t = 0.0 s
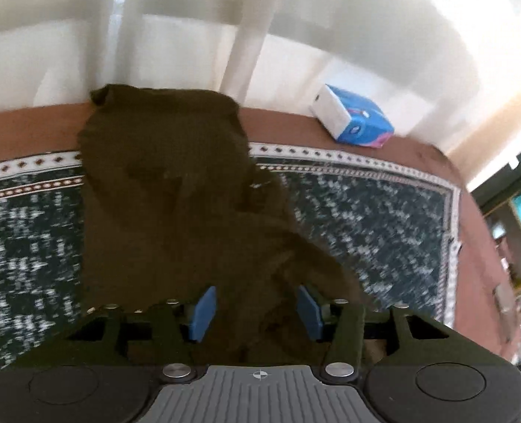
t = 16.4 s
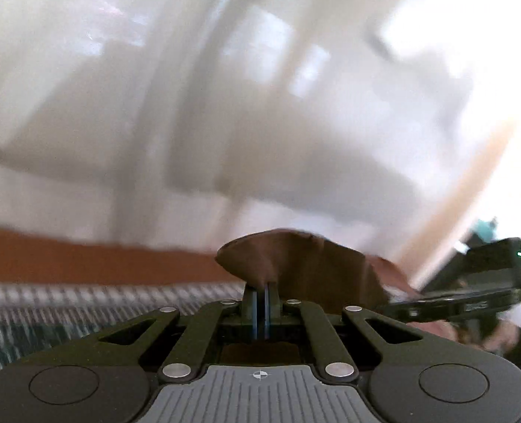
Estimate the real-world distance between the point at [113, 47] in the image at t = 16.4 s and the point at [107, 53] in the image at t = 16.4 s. Around 9 mm
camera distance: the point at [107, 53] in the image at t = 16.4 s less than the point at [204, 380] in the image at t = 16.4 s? No
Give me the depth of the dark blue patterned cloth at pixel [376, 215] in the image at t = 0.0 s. Around 368 mm
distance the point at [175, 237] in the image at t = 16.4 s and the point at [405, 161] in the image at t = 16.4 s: Around 559 mm
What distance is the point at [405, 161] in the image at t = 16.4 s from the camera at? Around 615 mm
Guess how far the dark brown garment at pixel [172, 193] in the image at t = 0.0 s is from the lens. Around 238 mm
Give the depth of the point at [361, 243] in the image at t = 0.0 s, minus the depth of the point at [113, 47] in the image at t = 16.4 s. 96 mm
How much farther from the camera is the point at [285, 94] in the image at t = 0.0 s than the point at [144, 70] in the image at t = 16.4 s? 147 mm
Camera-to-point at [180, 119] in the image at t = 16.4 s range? Around 334 mm
